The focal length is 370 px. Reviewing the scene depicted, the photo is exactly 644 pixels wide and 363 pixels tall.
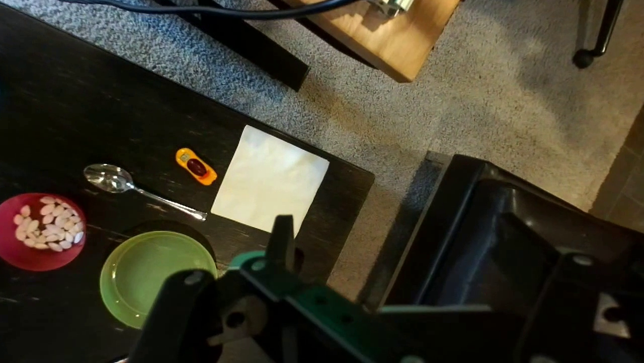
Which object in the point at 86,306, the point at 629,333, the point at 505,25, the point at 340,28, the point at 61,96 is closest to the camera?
the point at 629,333

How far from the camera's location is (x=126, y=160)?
23.44 inches

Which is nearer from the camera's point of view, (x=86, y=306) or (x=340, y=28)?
(x=340, y=28)

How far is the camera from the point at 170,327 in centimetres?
8.8

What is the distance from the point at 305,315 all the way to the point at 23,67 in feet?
2.149

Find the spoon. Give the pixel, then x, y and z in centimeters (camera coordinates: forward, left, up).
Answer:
(146, 193), at (61.3, 29.6, -1.6)

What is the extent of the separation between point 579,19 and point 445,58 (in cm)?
51.8

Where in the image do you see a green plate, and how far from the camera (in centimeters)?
(155,275), 64.1 centimeters

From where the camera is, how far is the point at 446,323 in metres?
0.092

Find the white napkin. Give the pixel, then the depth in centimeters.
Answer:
[271, 177], 66.2 centimeters

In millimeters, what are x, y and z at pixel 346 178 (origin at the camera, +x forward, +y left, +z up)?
(698, -42, 11)

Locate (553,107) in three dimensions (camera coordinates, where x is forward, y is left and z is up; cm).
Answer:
(128.8, -79.7, 26.6)

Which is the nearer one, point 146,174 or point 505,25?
point 146,174

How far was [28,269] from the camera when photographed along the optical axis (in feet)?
1.879

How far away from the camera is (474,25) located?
1.151m

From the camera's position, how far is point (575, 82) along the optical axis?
1.291m

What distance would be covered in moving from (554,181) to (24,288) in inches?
60.64

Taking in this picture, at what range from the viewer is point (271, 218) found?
2.222ft

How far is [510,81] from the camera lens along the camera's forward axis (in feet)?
4.022

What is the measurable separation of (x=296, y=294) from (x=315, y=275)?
64.8cm
